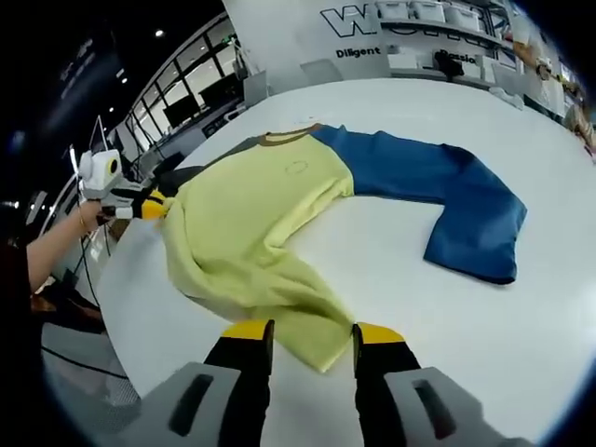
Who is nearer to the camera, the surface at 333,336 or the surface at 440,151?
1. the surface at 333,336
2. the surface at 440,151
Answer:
1.
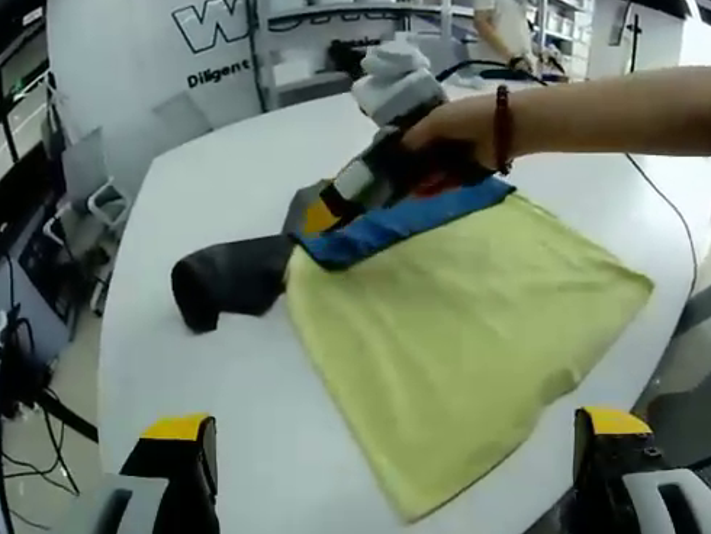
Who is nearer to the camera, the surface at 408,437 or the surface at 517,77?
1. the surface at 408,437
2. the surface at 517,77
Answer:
1.
